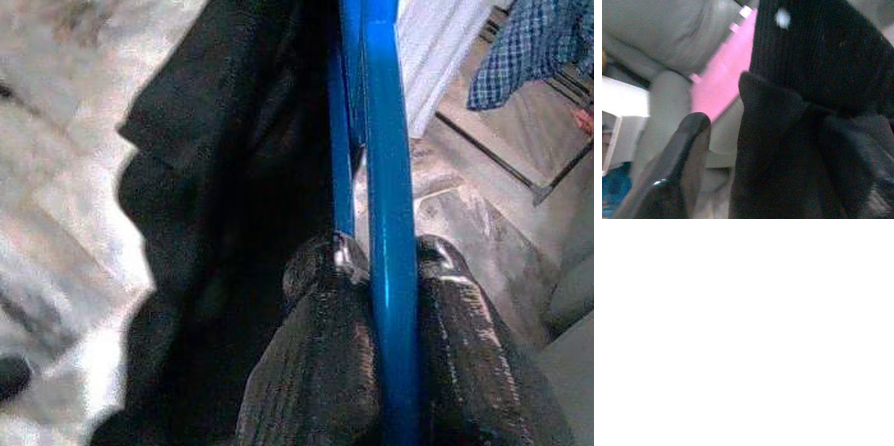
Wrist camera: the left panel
distance from camera to pixel (x=333, y=297) (mm)? Pixel (x=333, y=297) sits 71 mm from the camera.
What distance separates the blue bar at (x=388, y=191) from the camera (mm)? The blue bar at (x=388, y=191) lies at roughly 79 mm from the camera.
What distance is pixel (x=60, y=184) from the camera at (mm)? Along the camera's viewing axis, pixel (x=60, y=184) is 999 mm out.
For this image, determine the depth of pixel (x=41, y=410). (Unit: mm) In camera coordinates, pixel (x=41, y=410) has a depth of 764 mm.
what is distance of pixel (x=446, y=43) to the camera
(Unit: mm) The distance from the camera to pixel (x=446, y=43) comes out to 1046 mm.
Depth of pixel (x=83, y=401) from the viewer (mm)? Pixel (x=83, y=401) sits 787 mm from the camera.
Pixel (x=41, y=410) and the blue bar at (x=388, y=191): distance (mm)? The distance separating pixel (x=41, y=410) and the blue bar at (x=388, y=191) is roughly 832 mm.
